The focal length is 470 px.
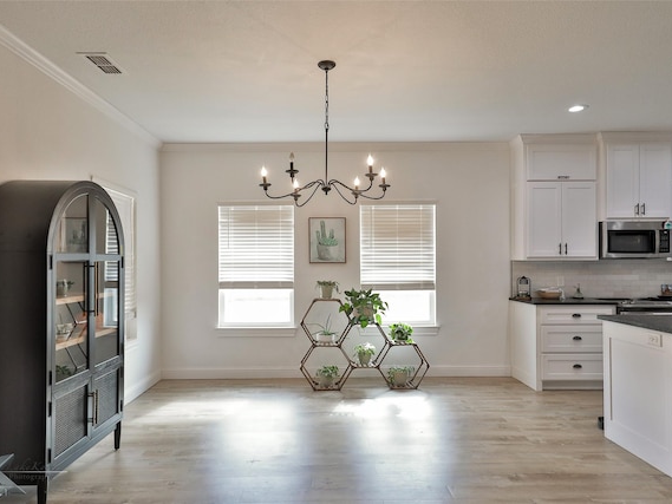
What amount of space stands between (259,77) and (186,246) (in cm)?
266

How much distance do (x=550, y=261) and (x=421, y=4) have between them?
12.5 ft

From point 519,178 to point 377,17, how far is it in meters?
3.29

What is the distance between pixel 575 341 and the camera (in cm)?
488

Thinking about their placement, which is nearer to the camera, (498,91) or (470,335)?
(498,91)

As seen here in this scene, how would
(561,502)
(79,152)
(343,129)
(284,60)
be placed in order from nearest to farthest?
(561,502), (284,60), (79,152), (343,129)

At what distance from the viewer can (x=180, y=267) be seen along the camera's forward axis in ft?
18.1

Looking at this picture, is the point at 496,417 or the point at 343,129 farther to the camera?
the point at 343,129

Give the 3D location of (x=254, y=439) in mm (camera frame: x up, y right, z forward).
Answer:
(-1429, -618, 3596)

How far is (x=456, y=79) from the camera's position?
11.6ft

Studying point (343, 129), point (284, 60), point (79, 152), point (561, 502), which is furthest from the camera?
point (343, 129)

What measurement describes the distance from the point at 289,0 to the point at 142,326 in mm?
3744

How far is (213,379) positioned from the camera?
215 inches

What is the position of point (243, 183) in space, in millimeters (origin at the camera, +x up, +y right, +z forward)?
(801, -1074, 5528)

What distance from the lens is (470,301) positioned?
18.0 feet

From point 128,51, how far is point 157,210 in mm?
2620

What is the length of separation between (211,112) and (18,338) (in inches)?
99.2

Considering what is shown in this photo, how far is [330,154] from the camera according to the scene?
555 centimetres

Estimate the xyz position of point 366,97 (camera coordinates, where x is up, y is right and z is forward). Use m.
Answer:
(1.28, 0.26, 3.90)

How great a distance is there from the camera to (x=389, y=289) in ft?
18.0

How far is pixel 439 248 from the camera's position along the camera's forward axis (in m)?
5.51

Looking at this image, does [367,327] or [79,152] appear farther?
[367,327]

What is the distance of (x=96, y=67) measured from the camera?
3.34 m
